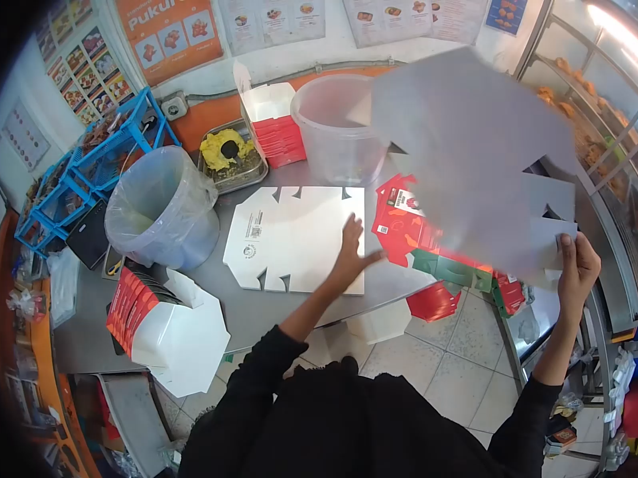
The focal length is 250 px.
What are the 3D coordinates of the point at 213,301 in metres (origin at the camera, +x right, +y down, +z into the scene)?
(-0.254, 0.145, 0.531)

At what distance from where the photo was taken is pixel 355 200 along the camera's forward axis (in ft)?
2.01

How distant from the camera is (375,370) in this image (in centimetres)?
113.5

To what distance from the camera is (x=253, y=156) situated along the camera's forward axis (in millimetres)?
703

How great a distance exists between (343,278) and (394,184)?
38.6cm

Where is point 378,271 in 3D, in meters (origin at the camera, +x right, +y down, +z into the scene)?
(0.135, 0.075, 0.546)

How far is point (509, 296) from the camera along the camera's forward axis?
39.64 inches

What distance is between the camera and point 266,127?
1.838 feet

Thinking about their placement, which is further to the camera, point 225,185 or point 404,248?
point 225,185

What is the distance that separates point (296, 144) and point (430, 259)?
18.09 inches

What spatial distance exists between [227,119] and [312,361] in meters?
1.19

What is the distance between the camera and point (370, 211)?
61.6cm

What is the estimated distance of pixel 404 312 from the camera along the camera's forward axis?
3.226 ft

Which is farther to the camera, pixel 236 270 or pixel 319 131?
pixel 236 270

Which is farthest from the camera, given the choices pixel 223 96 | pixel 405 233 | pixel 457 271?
pixel 223 96

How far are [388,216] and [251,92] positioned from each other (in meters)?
0.53

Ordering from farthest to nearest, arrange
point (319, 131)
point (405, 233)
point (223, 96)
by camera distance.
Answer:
point (223, 96), point (405, 233), point (319, 131)

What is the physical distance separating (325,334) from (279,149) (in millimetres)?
957

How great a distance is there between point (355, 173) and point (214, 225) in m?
0.39

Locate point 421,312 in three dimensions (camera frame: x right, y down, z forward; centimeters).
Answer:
(45.1, 32.9, 99.4)

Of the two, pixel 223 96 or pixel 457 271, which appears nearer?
pixel 457 271

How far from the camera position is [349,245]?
1.278 feet

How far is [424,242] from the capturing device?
564 mm
